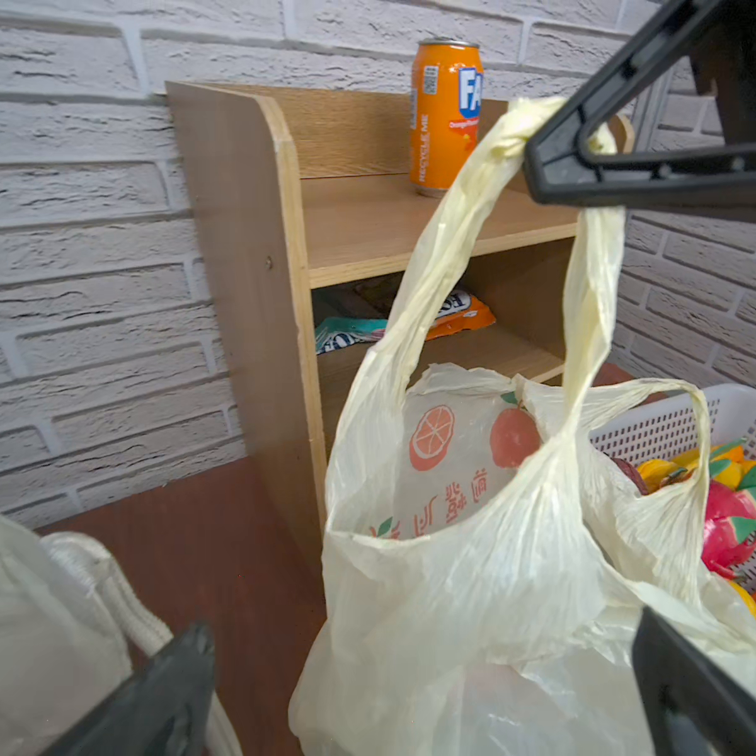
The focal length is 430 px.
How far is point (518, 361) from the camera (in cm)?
48.9
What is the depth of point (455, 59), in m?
0.364
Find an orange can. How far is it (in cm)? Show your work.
Pixel: (446, 69)
Edge pixels: (411, 115), (478, 119)
Span in pixels = sqrt((478 - 411)**2 + (119 - 115)**2) = 67 px
Actual span ~ 6.2 cm
Depth = focal length * actual span / span in pixels = 430 * 6.2 / 67 = 39.8 cm
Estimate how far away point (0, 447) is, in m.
0.450
